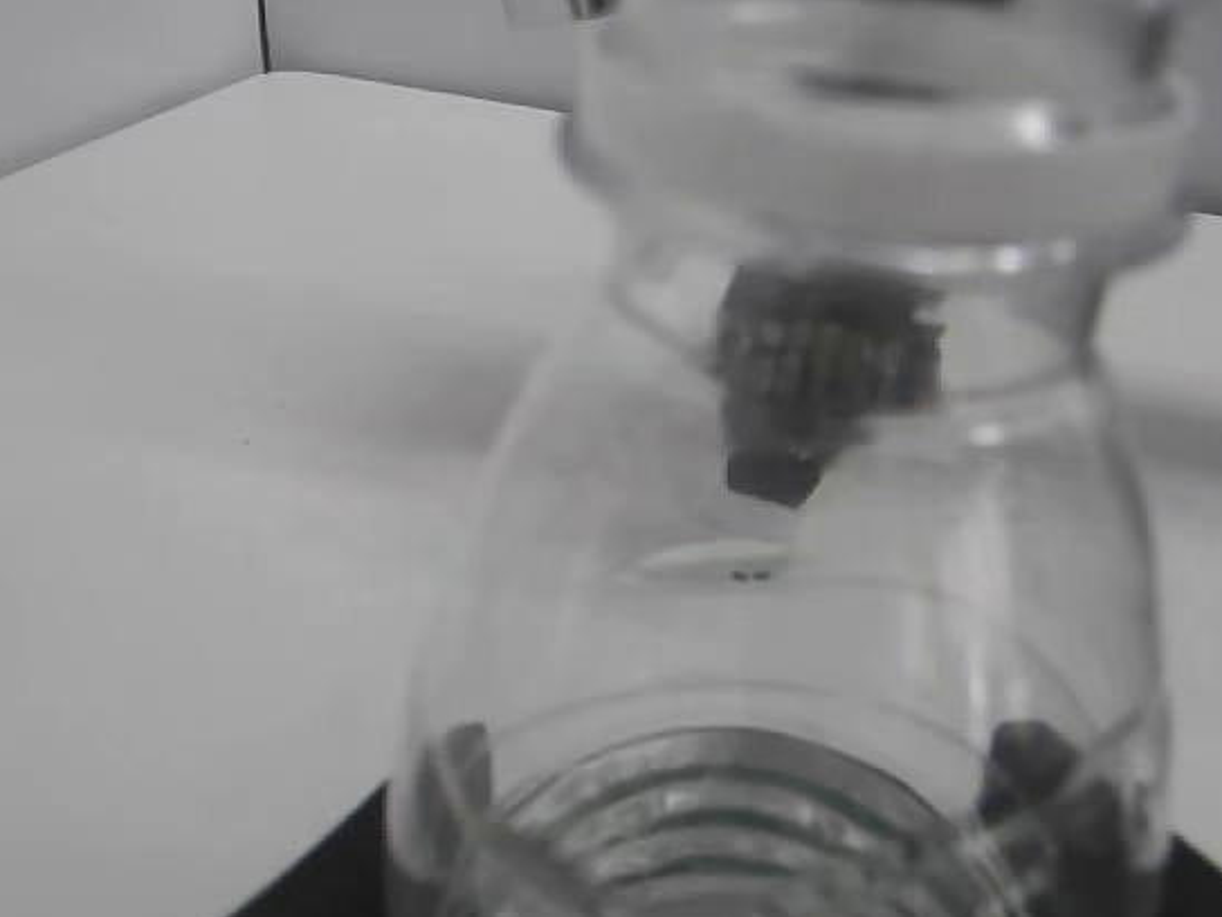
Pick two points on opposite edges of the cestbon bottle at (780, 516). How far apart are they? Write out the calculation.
Real size ≈ 19.3 cm
Opposite edges: (482, 506), (1149, 529)
Size in pixels = √((1149 − 482)² + (529 − 506)²) = 667 px
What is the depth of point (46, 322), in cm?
35.3
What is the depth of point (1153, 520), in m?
0.332
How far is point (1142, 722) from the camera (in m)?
0.256
